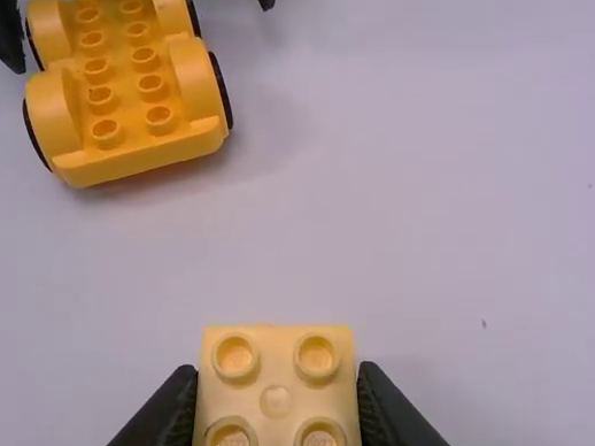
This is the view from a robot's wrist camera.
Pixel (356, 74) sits 18.0 cm from the camera.
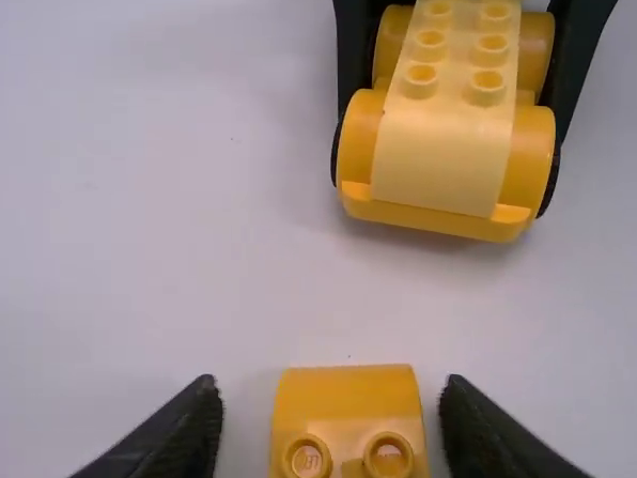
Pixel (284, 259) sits 13.5 cm from the camera.
